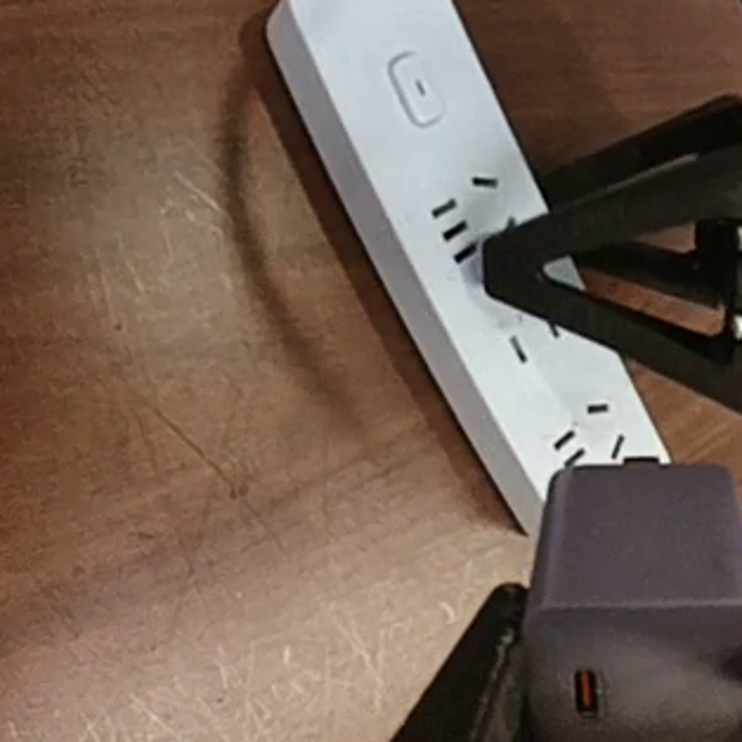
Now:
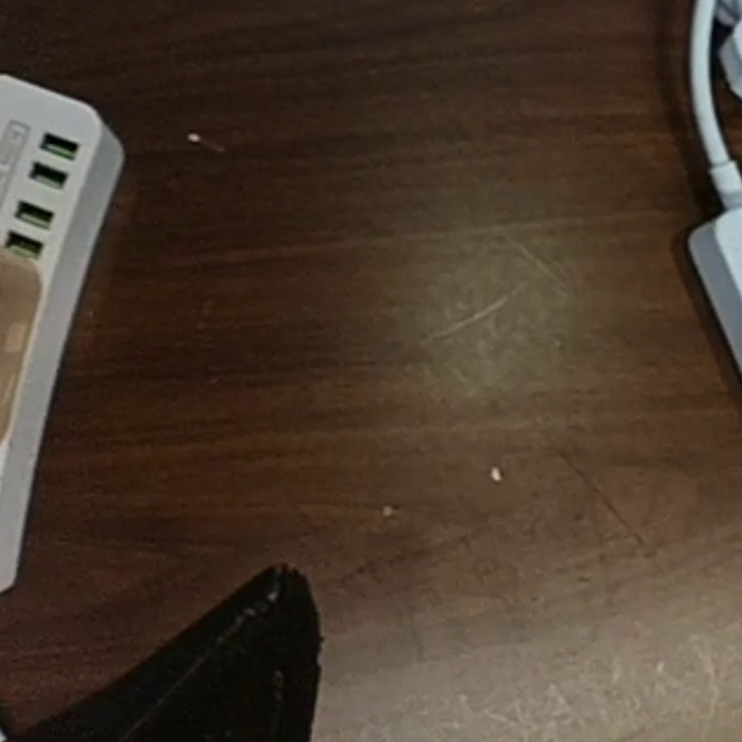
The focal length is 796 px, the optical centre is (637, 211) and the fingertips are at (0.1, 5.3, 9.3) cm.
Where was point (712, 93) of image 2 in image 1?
out of view
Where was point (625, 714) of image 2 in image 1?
[252, 728]
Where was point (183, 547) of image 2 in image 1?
out of view
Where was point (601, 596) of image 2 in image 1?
[176, 559]
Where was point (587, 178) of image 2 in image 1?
out of view
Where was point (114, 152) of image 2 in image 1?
out of view
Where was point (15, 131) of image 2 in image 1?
out of view
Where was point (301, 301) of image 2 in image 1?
out of view
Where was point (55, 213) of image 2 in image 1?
out of view
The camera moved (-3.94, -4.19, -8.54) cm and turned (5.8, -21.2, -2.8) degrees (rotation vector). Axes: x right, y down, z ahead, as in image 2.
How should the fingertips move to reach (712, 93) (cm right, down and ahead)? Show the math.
Same point in image 1: out of view, so can't triangulate
Estimated depth ~ 32.4 cm
Right of the camera = (x - centre x) * depth / focal length = (712 - 637) * 32.4 / 796 = 3.1 cm
Down from the camera = (y - centre y) * depth / focal length = (93 - 211) * 32.4 / 796 = -4.8 cm
Offset = (right, down, depth) - fingertips = (3.1, -4.8, 32.4) - (0.1, 5.3, 9.3) = (3.0, -10.1, 23.1) cm
Is that point where the fingertips would close? no
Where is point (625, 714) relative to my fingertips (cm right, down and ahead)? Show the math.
Same point in image 1: (252, 728)
Lens distortion: too large to triangulate
Estimated depth ~ 25.4 cm
Right of the camera ~ -0.5 cm
Down from the camera ~ 18.6 cm
Offset = (right, down, depth) - fingertips = (-0.5, 18.6, 25.4) - (0.1, 5.3, 9.3) = (-0.6, 13.3, 16.1) cm
Is that point where the fingertips would close? no
